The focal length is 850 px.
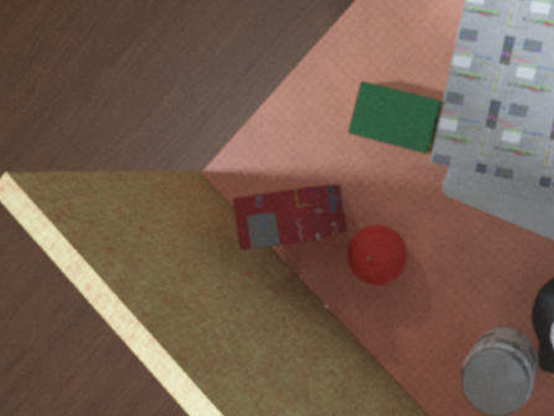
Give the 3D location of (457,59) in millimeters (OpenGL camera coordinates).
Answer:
(189, 156, -878)

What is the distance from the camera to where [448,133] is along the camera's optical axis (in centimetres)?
88.4

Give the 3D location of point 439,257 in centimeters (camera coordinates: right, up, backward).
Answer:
(17.9, -5.4, -92.0)

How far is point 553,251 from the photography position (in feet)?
2.88

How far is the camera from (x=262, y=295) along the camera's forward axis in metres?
0.88

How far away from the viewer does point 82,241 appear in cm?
70.1

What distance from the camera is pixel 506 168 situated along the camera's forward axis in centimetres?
86.5

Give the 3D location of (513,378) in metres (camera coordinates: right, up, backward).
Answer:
(0.226, -0.163, -0.794)

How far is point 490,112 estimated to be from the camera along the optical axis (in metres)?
0.87

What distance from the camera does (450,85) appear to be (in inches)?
34.69

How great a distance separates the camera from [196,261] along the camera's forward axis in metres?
0.83

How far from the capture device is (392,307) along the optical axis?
941 mm
